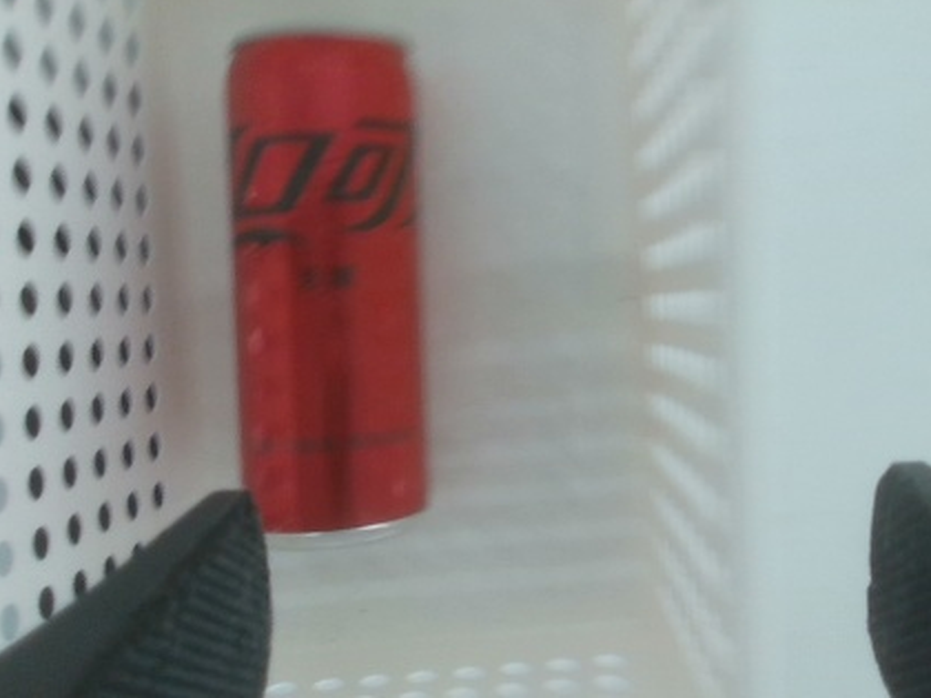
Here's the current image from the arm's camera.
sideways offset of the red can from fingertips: 0.06 meters to the left.
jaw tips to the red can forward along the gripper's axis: 0.15 meters.
